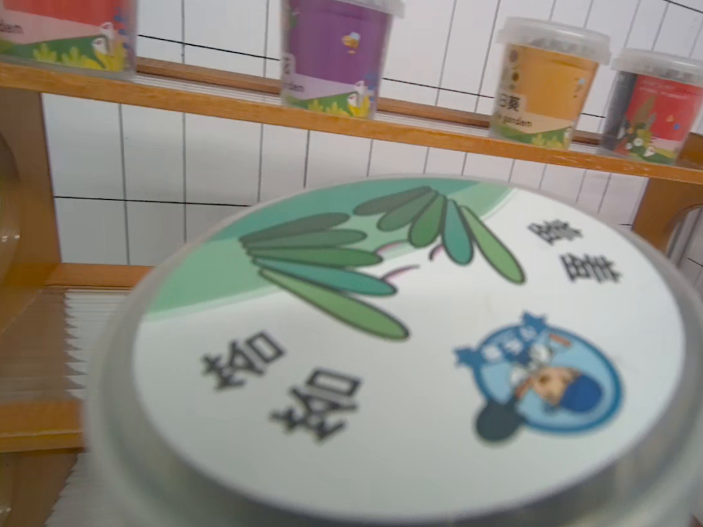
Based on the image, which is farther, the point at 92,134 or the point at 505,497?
the point at 92,134

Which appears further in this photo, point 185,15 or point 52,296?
point 185,15

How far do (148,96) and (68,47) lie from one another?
0.040m

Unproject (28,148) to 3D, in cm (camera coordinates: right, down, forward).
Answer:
(-18.0, -6.3, 27.1)

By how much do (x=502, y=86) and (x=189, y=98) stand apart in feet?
0.574

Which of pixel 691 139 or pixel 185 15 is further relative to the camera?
pixel 185 15

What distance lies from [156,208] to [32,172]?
0.712 ft

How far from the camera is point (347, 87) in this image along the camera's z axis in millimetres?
221

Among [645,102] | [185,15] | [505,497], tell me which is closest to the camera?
[505,497]

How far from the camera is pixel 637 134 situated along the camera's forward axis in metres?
0.263

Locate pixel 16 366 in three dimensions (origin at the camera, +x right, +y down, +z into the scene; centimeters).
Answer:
(-16.3, 4.6, 24.6)

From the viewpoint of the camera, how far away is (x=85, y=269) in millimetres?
325

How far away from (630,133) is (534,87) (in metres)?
0.090

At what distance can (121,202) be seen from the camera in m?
0.485

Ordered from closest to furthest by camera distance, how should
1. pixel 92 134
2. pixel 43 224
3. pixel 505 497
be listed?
pixel 505 497, pixel 43 224, pixel 92 134

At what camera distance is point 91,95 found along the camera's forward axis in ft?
0.625

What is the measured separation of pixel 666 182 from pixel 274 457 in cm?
41.1

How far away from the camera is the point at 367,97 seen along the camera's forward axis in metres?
0.229

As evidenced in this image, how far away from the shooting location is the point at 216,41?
413mm

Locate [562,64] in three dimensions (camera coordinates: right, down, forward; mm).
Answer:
(121, -106, 225)

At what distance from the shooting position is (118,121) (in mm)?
453

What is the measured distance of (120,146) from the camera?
1.512 feet

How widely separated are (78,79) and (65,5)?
3.2cm
